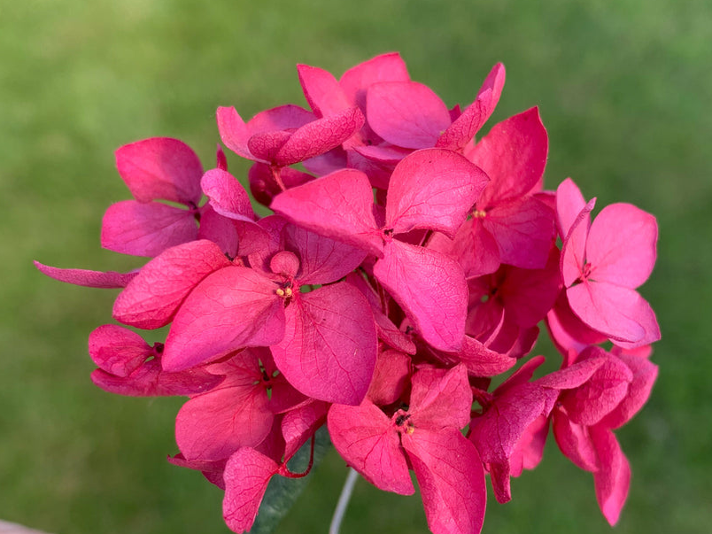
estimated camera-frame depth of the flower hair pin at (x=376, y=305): 4.1 in.
